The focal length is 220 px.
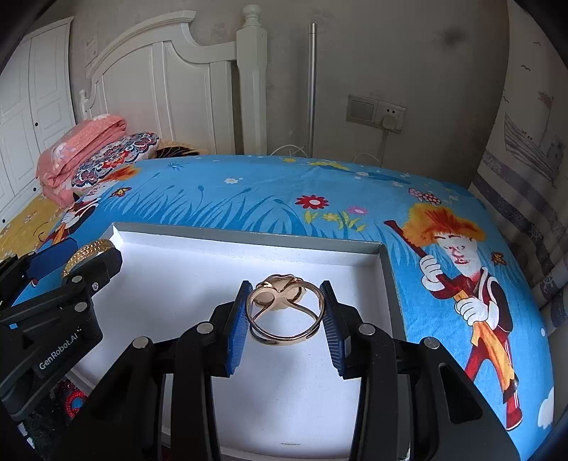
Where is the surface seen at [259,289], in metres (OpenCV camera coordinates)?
(-0.014, 0.030, 0.116)

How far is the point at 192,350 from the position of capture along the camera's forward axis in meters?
0.064

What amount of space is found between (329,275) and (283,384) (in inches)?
3.99

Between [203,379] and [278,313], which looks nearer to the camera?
[203,379]

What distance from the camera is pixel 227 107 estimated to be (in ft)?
2.133

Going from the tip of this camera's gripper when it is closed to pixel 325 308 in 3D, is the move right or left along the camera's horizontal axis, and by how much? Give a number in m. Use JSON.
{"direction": "right", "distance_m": 0.019}

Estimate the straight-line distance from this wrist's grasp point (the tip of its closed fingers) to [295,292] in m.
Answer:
0.009

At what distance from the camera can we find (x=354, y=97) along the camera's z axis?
539mm

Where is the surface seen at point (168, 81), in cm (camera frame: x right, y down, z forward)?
(-47.6, -62.4, 63.0)

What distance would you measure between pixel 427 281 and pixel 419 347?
0.495 feet

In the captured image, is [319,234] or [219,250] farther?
[319,234]

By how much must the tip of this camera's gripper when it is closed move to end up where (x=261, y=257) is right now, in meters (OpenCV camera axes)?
(-0.023, -0.016, 0.067)

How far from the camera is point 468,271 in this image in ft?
0.624

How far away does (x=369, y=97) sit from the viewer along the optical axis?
0.522 m

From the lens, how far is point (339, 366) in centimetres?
7.2

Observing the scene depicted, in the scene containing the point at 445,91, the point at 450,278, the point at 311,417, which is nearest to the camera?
the point at 311,417

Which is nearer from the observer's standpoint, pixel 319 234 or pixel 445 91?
pixel 319 234

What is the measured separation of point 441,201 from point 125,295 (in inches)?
17.96

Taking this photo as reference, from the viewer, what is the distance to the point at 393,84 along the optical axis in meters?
0.467

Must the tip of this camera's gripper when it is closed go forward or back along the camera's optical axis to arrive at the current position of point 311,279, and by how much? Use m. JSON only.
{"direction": "forward", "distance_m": 0.056}

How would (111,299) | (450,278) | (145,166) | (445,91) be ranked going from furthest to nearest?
(445,91) → (145,166) → (450,278) → (111,299)

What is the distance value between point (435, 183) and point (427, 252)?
222mm

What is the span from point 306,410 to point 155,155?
0.850 m

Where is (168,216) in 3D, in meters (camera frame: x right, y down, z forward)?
(-0.154, -0.024, 0.260)

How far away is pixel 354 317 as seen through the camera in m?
0.089

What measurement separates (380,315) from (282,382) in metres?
0.091

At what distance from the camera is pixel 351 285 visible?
18.0 cm
